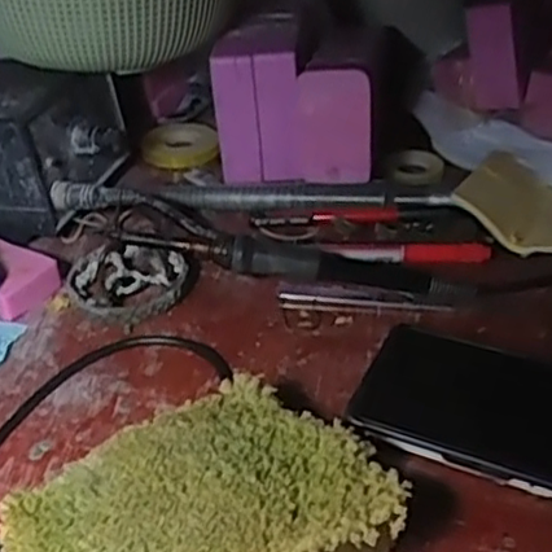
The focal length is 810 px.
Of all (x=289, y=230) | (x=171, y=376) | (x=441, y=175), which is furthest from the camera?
(x=441, y=175)

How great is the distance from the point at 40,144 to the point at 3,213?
0.177 feet

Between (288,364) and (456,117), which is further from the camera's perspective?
(456,117)

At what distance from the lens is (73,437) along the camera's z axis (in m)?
0.377

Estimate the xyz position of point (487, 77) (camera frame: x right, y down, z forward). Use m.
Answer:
(0.134, -0.126, 0.522)

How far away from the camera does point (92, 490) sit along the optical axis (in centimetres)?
30.0

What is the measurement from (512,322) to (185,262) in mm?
184

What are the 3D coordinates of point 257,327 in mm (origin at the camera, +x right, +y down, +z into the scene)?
(-10, 28, 440)

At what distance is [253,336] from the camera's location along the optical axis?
433 millimetres

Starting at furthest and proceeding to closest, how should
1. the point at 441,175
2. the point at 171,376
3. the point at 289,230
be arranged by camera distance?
the point at 441,175 → the point at 289,230 → the point at 171,376

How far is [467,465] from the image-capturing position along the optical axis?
34.9cm

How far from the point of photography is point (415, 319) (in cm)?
44.2

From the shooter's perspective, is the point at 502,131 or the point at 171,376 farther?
the point at 502,131

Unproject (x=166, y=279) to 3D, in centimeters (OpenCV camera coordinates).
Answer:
(-6.4, 0.2, 46.8)

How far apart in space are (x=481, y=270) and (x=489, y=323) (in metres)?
0.048

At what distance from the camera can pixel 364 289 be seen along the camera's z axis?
0.455 metres

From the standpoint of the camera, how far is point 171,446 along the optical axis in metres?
0.314

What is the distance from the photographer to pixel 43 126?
49.2 cm

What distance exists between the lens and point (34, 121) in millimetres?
481

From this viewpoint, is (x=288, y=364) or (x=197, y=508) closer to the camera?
(x=197, y=508)

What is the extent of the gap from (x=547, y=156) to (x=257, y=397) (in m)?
0.286

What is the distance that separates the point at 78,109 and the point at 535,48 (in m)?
0.313

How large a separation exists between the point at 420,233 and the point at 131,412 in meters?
0.223
